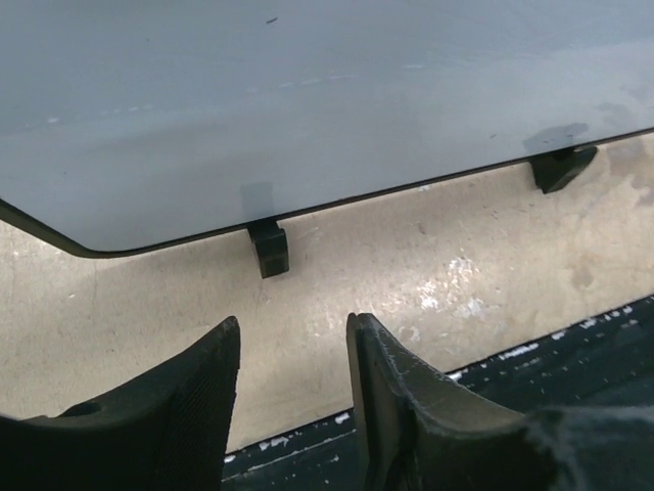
When the spot at pixel (59, 325) and the spot at pixel (423, 372) are compared by camera distance, the farther is the spot at pixel (59, 325).
In the real scene, the spot at pixel (54, 311) and the spot at pixel (423, 372) are separated by 0.167 metres, point to point.
Relative to the camera, the spot at pixel (37, 409) sits at a depth of 0.189 metres.
Measured from the camera, the spot at pixel (54, 311) is 0.188 metres away.
From the look of it, the spot at pixel (635, 309) is 0.248 metres from the camera.
The depth of the spot at pixel (595, 319) is 0.244 metres.
